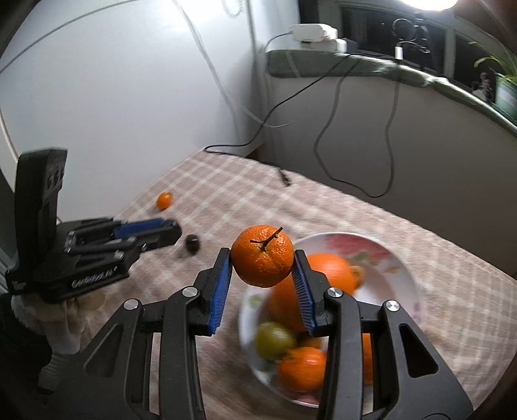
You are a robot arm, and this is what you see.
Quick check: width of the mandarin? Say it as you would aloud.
Four centimetres.
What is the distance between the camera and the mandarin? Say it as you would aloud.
Ten centimetres.
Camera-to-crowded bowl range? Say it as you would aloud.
Sixteen centimetres.
